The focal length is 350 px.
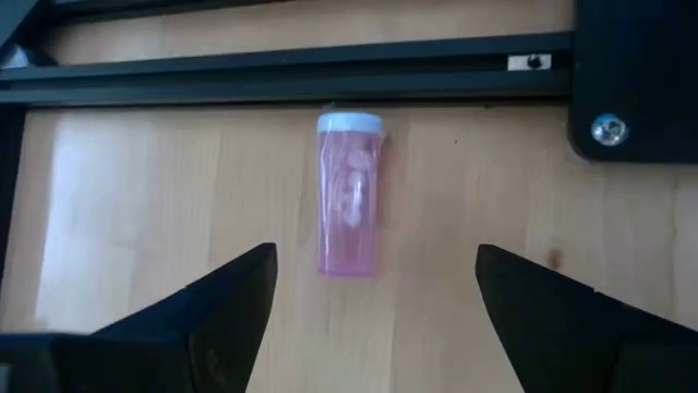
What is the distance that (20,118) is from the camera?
0.744 ft

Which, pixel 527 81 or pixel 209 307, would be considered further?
pixel 527 81

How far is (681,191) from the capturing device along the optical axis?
0.397ft

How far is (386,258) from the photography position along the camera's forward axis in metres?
0.152

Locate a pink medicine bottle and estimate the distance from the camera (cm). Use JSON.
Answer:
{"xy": [351, 193], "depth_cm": 14.8}

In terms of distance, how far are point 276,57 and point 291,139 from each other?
37mm

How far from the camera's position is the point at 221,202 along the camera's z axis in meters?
0.181

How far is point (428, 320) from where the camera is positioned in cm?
14.3

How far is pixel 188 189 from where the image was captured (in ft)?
0.617

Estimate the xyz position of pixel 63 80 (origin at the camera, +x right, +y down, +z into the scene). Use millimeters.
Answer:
(-166, -66, 203)

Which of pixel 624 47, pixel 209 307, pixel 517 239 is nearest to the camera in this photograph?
pixel 209 307

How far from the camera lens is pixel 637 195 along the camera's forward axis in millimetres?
125

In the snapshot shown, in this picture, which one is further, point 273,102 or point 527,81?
point 273,102

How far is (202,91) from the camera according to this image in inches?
6.72

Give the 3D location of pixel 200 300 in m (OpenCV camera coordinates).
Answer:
(-0.028, 0.020, 0.066)

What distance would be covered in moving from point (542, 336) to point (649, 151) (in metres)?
0.071

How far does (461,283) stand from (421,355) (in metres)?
0.034

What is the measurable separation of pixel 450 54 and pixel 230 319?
0.384ft
